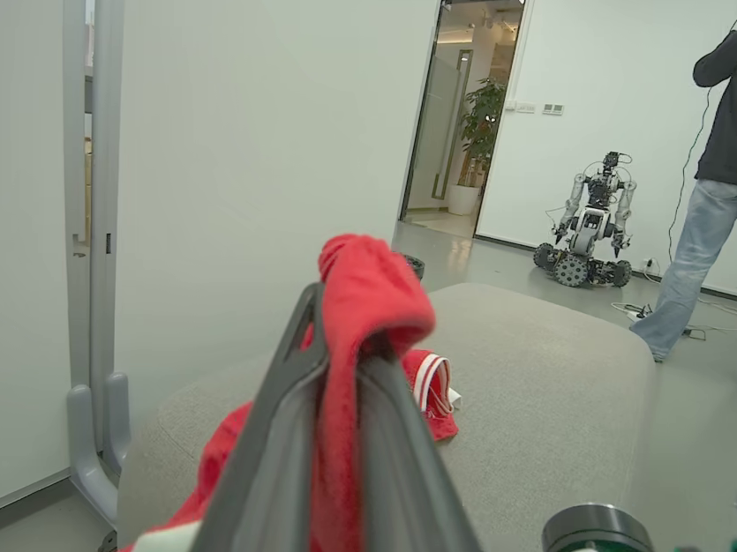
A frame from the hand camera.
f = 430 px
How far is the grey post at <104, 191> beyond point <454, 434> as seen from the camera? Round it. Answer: 10 centimeters
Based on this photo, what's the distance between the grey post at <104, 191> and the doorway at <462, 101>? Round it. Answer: 482 centimeters
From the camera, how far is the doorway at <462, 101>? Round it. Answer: 487 centimeters
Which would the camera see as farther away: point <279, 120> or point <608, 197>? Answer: Point <608, 197>
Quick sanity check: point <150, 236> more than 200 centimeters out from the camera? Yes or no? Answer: No
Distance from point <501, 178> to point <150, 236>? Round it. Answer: 394 centimeters
